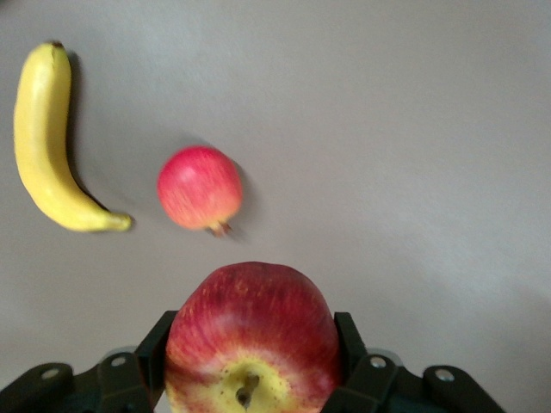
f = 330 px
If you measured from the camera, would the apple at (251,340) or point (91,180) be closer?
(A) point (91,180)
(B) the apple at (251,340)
B
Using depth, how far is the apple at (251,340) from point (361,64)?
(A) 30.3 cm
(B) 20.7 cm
A
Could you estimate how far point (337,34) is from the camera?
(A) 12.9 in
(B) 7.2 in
A
